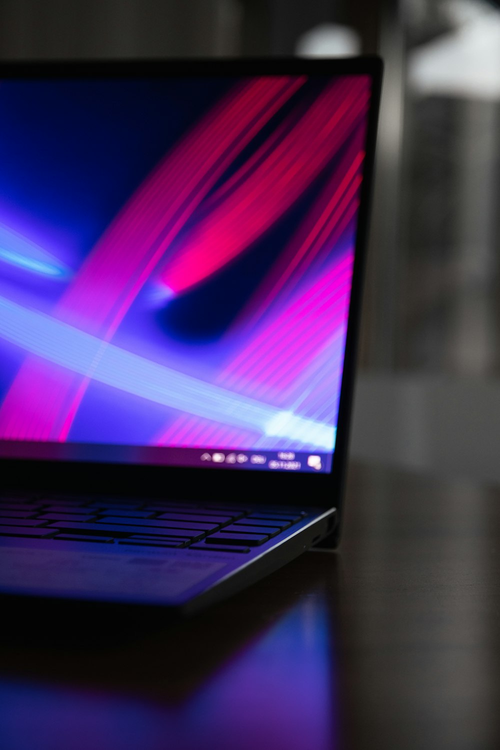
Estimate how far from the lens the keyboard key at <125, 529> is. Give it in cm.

34.8 centimetres

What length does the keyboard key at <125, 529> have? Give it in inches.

1.7 inches

